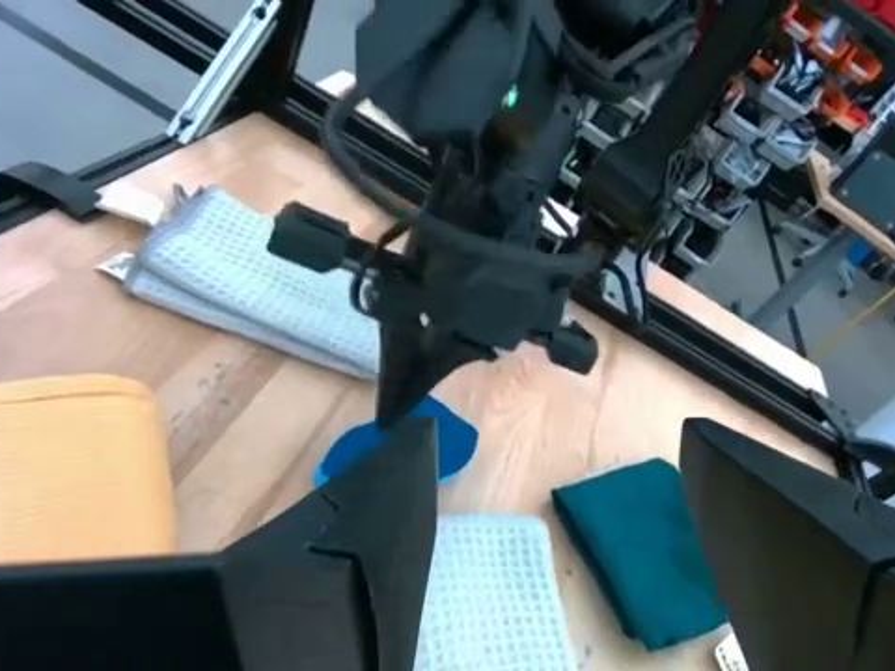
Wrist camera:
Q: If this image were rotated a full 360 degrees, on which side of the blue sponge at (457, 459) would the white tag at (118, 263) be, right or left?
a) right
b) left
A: b)
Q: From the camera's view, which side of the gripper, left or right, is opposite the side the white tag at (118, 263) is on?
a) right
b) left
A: a)
